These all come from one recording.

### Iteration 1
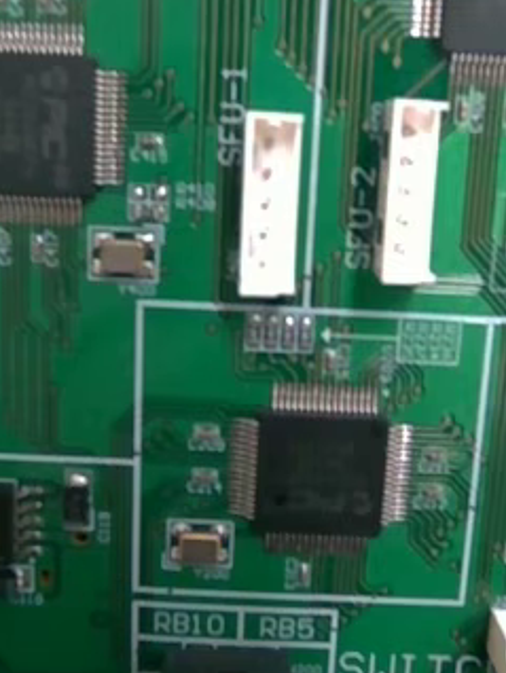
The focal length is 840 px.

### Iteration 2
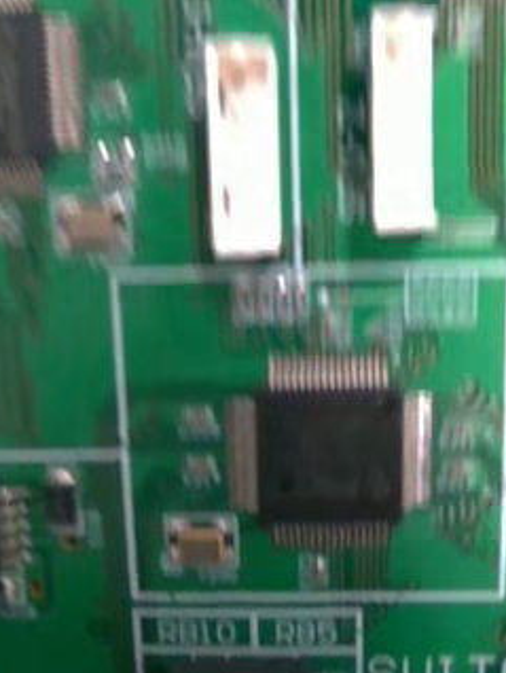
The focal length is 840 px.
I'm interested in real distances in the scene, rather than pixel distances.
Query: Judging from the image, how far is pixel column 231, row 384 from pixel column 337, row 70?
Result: 2cm
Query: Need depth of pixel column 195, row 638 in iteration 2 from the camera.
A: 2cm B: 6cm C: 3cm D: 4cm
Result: B
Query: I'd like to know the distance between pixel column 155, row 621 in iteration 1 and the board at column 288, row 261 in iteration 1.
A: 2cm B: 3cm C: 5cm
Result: B
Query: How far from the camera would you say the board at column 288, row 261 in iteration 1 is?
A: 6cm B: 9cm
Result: A
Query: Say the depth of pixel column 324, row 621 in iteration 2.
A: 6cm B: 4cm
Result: A
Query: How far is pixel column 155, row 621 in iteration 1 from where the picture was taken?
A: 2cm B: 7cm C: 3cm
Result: B
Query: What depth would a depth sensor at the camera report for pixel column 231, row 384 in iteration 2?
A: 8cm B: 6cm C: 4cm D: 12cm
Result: B
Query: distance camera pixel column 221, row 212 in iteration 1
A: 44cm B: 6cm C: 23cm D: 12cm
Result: B
